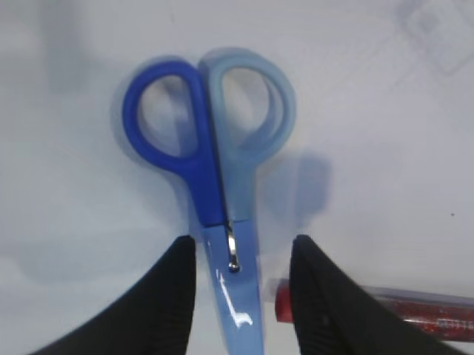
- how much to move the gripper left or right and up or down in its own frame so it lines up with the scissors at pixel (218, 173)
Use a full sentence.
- Aligning the claw with the scissors at pixel (218, 173) in the gripper's own frame takes 9 mm to the left and 28 mm up.
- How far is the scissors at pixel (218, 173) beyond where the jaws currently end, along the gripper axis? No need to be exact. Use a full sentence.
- To be level with the scissors at pixel (218, 173), the gripper must still advance 1 centimeter.
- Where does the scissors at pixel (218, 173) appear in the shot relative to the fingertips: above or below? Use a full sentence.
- The scissors at pixel (218, 173) appears above the fingertips in the shot.
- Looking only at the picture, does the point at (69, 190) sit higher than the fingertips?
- Yes.
